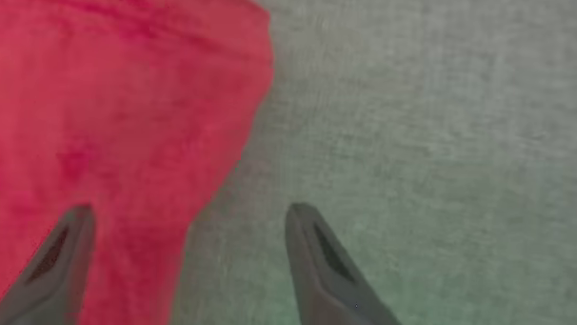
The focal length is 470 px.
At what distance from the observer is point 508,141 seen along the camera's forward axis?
5.31 inches

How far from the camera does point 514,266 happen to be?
13.0 centimetres

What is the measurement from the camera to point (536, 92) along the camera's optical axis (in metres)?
0.138

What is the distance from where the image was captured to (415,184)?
0.430 ft

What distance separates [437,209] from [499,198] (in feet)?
0.050

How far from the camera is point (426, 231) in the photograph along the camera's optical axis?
0.130 metres

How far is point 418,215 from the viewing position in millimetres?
130

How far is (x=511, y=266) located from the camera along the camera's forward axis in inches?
5.12

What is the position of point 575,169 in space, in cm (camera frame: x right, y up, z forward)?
(7.1, -0.1, 13.6)

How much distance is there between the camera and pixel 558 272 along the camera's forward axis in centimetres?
13.1

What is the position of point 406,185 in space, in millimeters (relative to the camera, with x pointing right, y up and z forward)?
(29, -6, 131)

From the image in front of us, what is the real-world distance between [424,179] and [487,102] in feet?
0.087

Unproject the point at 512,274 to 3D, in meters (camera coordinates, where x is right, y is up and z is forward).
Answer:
(0.053, -0.027, 0.130)

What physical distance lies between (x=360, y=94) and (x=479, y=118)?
0.030 metres

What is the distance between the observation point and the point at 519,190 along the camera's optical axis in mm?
133

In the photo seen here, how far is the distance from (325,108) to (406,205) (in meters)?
0.032
